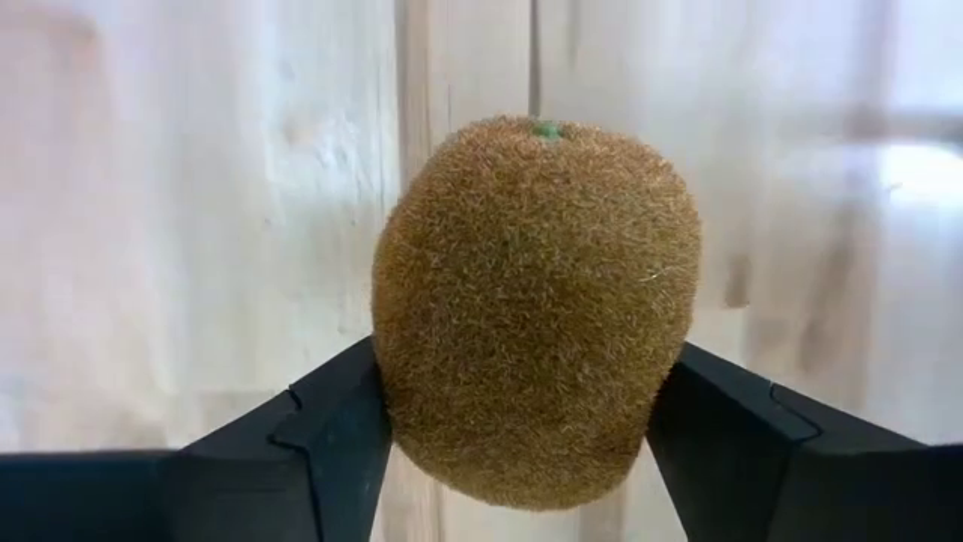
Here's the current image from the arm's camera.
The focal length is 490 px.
Q: Measure the width of the brown kiwi from the image. Use cm. A rough figure will do. Answer in JSON.
A: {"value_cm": 5}
Q: Depth estimate for the brown kiwi, please. Use cm. A rough figure will do. Answer in JSON.
A: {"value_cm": 8}
